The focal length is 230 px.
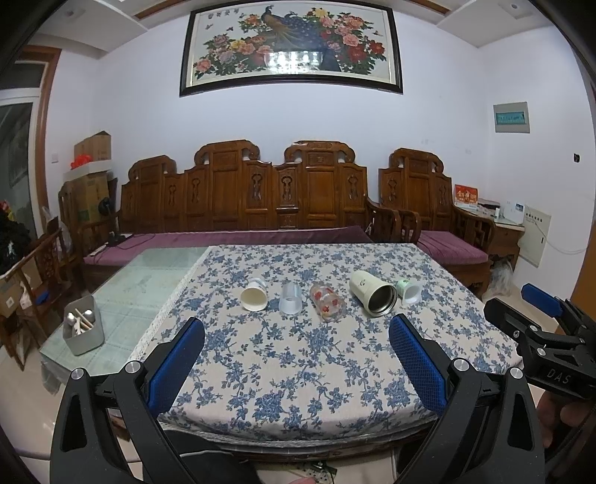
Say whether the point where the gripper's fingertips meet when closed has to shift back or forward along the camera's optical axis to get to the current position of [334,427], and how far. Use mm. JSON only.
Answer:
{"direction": "forward", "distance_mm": 166}

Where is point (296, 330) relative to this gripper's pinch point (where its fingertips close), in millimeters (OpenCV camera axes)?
(-2, 145, 384)

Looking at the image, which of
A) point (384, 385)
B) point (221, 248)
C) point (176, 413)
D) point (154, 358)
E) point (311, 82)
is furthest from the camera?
point (311, 82)

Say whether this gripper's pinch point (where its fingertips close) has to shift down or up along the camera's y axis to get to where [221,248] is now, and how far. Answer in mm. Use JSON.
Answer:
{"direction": "up", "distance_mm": 56}

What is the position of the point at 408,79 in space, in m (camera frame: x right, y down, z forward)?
(0.926, -1.453, 1.333)

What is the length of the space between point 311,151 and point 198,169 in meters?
0.874

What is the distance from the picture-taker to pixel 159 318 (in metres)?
0.523

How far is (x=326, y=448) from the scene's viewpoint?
312mm

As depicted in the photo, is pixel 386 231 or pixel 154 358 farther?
pixel 386 231

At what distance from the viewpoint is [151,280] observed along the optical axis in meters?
0.717

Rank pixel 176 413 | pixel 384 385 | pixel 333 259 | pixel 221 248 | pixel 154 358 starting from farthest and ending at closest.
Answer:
pixel 221 248 > pixel 333 259 > pixel 384 385 > pixel 176 413 > pixel 154 358

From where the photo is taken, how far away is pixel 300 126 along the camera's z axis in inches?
59.78

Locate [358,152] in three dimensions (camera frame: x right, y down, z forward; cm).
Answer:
(46.4, -76.5, 158.5)

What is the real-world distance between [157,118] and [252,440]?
2.176 meters

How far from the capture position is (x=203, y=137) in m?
1.526

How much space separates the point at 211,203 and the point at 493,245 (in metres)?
2.078

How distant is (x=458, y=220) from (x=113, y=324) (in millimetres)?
2183

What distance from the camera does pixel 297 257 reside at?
89.5cm

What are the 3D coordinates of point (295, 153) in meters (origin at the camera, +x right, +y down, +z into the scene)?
(-0.012, -0.729, 1.578)

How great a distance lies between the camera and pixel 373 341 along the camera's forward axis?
47.0cm

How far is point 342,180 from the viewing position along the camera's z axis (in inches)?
63.40

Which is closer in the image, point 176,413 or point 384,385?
point 176,413

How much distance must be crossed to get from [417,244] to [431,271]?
55.0 centimetres

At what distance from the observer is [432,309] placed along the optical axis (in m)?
0.556

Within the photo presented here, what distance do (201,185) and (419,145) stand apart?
178.5cm

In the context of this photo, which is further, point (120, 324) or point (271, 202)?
point (271, 202)

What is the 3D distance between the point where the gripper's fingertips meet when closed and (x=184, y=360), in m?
0.068
